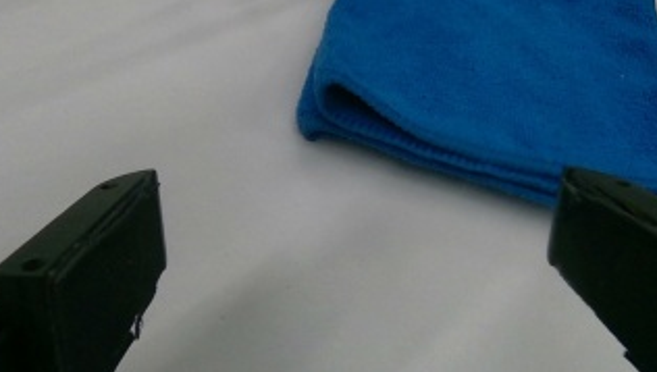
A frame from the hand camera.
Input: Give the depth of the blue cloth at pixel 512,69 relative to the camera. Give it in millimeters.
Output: 193
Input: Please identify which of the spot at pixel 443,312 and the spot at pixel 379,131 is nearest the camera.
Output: spot at pixel 443,312
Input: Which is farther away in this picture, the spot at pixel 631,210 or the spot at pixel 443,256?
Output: spot at pixel 443,256
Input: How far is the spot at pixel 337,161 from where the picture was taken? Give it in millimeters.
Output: 170
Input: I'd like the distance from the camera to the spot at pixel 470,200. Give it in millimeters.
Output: 168
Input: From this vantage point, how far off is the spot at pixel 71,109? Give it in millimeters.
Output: 165
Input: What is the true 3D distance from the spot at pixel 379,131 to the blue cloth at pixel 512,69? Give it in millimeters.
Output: 72
